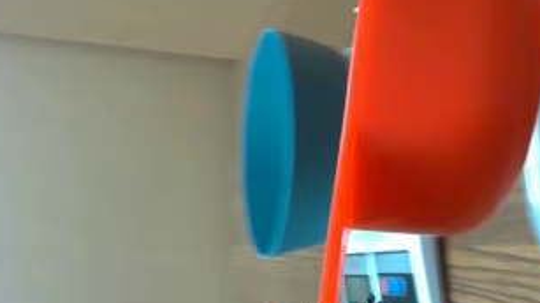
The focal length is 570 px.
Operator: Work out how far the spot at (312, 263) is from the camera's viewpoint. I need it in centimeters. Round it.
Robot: 64 centimeters
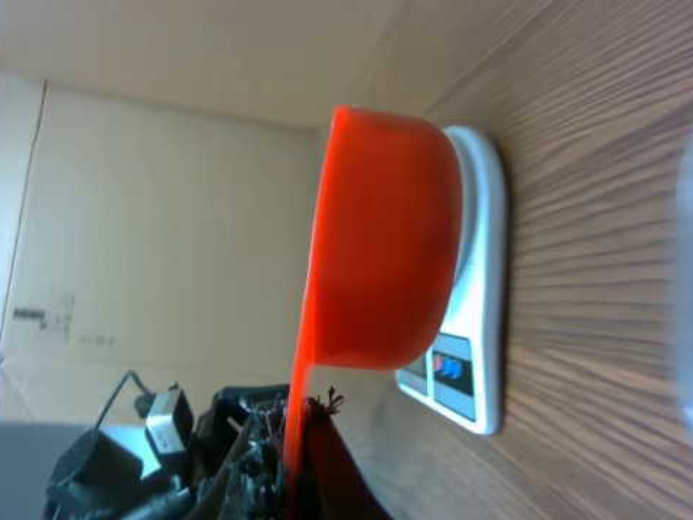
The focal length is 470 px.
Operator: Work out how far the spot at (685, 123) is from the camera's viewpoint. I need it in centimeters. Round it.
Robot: 21 centimeters
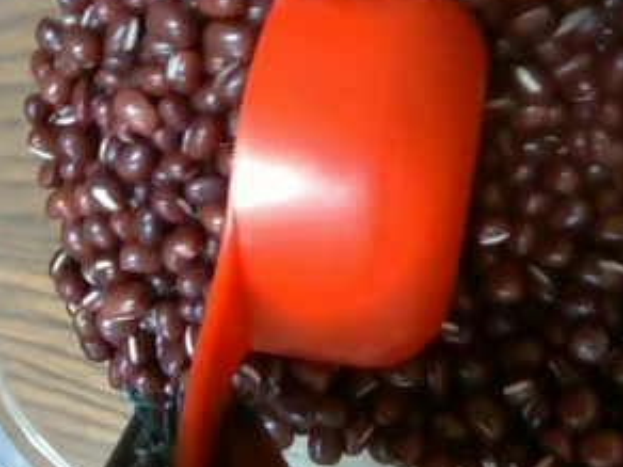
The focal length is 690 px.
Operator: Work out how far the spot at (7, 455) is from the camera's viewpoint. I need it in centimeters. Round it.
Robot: 12 centimeters
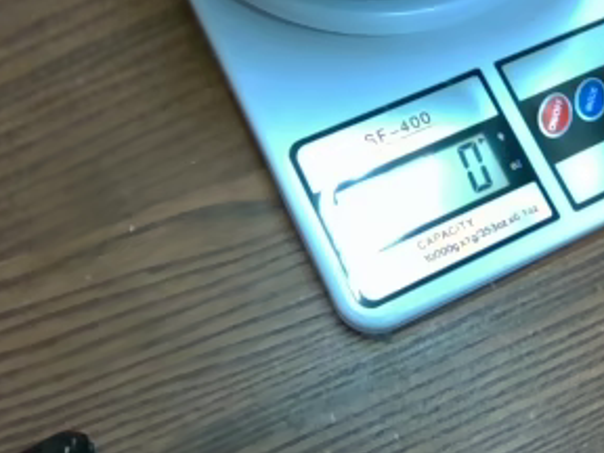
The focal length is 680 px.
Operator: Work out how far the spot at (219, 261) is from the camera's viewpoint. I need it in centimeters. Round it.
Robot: 22 centimeters
